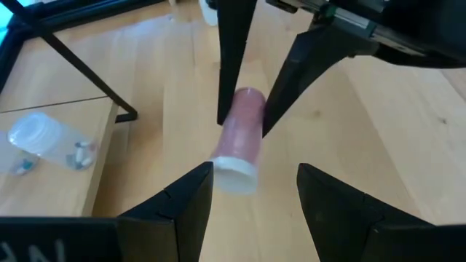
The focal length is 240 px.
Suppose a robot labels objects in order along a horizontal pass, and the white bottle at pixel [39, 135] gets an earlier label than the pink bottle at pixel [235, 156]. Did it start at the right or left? Left
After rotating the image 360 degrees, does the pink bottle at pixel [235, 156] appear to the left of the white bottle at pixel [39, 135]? No
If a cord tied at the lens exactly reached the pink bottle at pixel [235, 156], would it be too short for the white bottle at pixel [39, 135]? Yes
